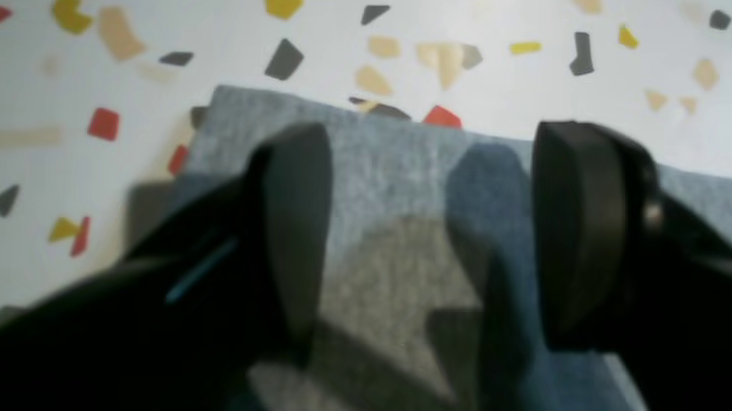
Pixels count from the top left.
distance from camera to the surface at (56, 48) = 16 cm
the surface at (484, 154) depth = 14 cm
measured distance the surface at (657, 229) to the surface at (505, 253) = 5 cm
